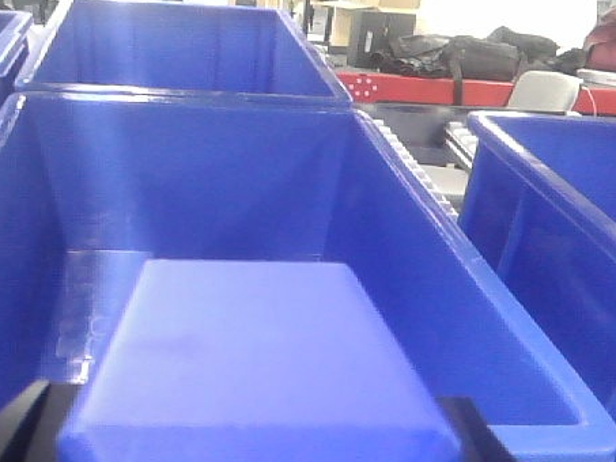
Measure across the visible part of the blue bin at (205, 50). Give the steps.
True span ≈ 33.7 cm
Edges: (40, 43), (319, 56)
Span in the image = √((319 - 40)² + (56 - 43)²) = 279 px
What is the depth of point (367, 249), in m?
0.621
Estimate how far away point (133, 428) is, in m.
0.071
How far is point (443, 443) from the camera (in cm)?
7.1
